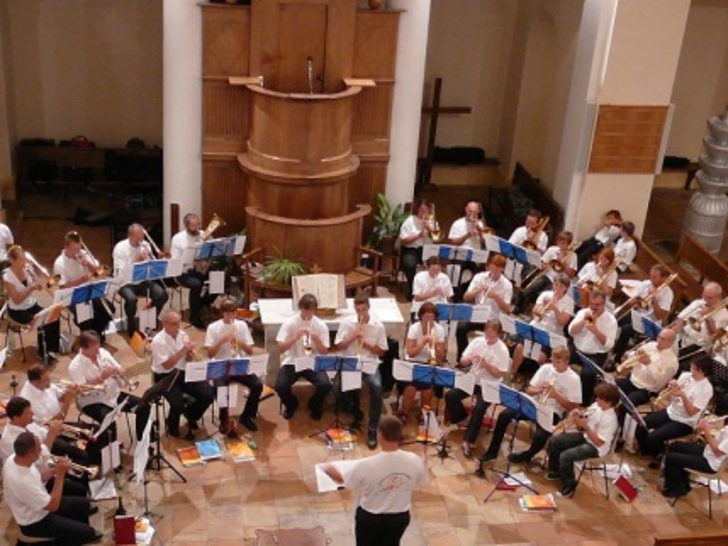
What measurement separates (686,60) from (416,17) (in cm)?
652

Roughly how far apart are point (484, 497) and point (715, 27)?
11117mm

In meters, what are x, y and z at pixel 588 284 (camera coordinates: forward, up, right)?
(11.47, -0.13, 2.69)

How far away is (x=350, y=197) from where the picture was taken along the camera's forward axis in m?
13.4

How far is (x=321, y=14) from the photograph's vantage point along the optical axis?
12253 millimetres

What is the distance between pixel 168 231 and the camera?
13.1 metres

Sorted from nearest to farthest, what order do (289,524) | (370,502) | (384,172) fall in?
(370,502), (289,524), (384,172)

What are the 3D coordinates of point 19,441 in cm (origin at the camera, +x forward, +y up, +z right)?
(699, -127, -259)

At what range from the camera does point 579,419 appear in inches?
344

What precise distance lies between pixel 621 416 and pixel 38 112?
1087 cm

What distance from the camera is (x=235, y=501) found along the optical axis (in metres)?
8.86

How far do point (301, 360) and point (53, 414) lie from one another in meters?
2.52

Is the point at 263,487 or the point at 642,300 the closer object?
the point at 263,487

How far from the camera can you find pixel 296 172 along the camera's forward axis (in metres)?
12.1

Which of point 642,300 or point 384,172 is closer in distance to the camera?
point 642,300

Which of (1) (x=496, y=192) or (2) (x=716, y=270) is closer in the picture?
(2) (x=716, y=270)

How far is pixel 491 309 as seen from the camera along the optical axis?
1101 centimetres

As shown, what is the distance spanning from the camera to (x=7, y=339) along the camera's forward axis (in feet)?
36.4

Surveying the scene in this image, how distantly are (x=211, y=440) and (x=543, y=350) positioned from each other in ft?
12.4

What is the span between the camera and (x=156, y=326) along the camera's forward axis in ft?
38.4

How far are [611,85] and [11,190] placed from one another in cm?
935

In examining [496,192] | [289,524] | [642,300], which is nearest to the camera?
[289,524]

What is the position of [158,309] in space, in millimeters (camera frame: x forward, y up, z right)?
(11795, -461, -2593)
